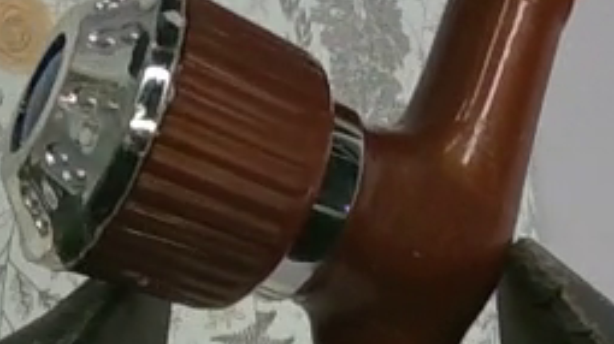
Query: Would the horizontal pixel coordinate of the centre be larger than that of the ribbed knob at (164, 164)?
A. yes
B. no
Result: A
Query: To slide the ribbed knob at (164, 164) toward the centre of the photo, which side of it should you push on, left or right?
A. left
B. right
Result: A
